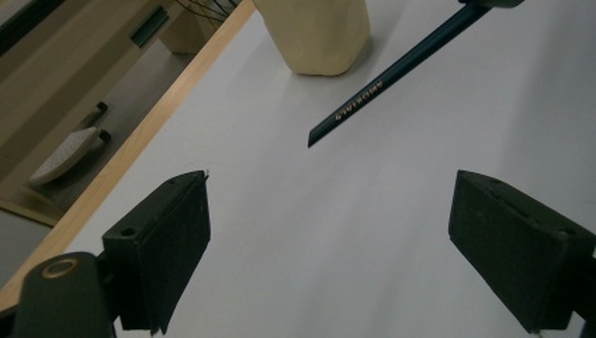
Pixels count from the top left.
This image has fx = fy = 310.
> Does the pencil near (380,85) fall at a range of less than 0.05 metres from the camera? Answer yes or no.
No.
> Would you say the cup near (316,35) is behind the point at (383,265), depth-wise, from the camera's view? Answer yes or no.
Yes.
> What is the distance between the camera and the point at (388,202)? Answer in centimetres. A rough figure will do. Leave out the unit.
23
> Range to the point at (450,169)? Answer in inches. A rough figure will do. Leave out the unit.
9
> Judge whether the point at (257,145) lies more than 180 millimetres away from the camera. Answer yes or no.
Yes.
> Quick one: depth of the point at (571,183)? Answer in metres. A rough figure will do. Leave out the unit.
0.19
